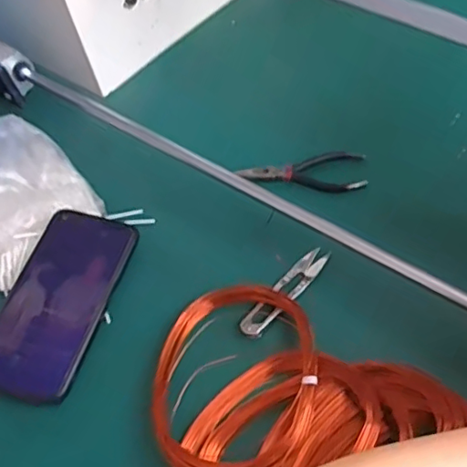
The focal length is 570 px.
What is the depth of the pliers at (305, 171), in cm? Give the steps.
Edge pixels: (244, 179), (365, 180)
Physical size across the view ≈ 11.6 cm
Size in the image = √((365 - 244)² + (180 - 179)²) = 121 px
Distance = focal length · physical size / size in the image = 570 · 11.6 / 121 = 54.6 cm
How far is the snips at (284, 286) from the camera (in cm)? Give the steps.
Edge pixels: (329, 253), (246, 337)
Physical size across the view ≈ 9.8 cm
Size in the image = √((329 - 246)² + (337 - 253)²) = 118 px
Distance = focal length · physical size / size in the image = 570 · 9.8 / 118 = 47.3 cm
